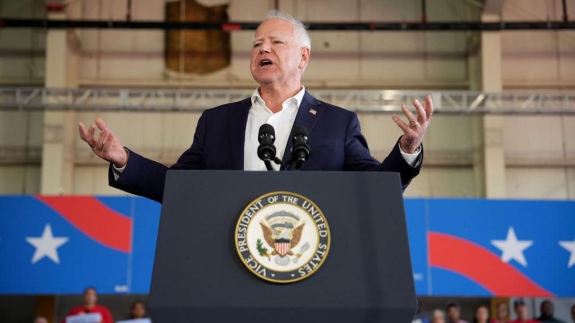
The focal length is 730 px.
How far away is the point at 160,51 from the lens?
11539 mm

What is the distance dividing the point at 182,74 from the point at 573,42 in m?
6.16

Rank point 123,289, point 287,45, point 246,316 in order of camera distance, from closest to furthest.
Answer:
point 246,316 < point 287,45 < point 123,289

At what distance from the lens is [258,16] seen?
11.8 m

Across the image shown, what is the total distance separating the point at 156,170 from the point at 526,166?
402 inches

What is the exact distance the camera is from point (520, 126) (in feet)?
37.3

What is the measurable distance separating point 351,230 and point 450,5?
434 inches

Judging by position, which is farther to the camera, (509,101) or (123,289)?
(509,101)

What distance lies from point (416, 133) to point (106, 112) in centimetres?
1021

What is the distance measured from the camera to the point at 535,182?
1130 cm

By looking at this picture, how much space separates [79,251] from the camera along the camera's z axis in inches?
322

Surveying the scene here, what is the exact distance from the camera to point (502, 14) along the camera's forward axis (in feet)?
38.2

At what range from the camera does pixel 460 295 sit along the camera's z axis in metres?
8.14

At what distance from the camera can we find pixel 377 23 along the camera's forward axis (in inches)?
437

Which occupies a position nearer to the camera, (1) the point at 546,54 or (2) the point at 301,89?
(2) the point at 301,89

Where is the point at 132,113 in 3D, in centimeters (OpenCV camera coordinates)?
(-244, -75, 1148)

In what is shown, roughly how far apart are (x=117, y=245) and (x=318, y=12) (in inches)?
214

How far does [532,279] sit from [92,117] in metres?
6.95

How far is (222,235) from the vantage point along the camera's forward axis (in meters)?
1.36

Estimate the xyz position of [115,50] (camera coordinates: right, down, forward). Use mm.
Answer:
(-2732, -1756, 11578)

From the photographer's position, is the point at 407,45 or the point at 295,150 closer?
the point at 295,150

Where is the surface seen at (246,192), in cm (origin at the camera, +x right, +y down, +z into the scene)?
(-8, 6, 138)

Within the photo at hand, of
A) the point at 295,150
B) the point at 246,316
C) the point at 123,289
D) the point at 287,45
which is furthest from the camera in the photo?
the point at 123,289
